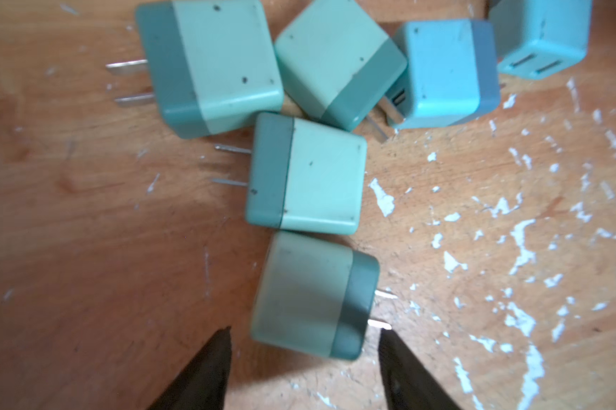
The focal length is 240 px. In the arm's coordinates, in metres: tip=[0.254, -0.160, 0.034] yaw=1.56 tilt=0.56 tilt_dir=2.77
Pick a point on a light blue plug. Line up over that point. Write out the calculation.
Light blue plug: at (540, 28)
Where the gripper would land: (301, 340)
Offset right in the picture ~ 0.121 m
Offset up in the picture ~ 0.134 m
Picture right, in the arm's axes = (cos(yaw), sin(yaw)) = (cos(1.56), sin(1.56)) = (0.011, 1.000)
Picture up, in the arm's axes = (-sin(yaw), cos(yaw)) = (-1.000, 0.011)
Move = offset right * picture right + offset up * picture up = 0.121 * (0.011, 1.000) + 0.134 * (-1.000, 0.011) = (-0.133, 0.122) m
Goal = tip + move = (0.254, -0.160) + (-0.133, 0.122) = (0.121, -0.038) m
Distance to move = sqrt((-0.133)**2 + 0.122**2) = 0.180 m
Already lined up (within 0.02 m)? 0.180 >= 0.02, so no
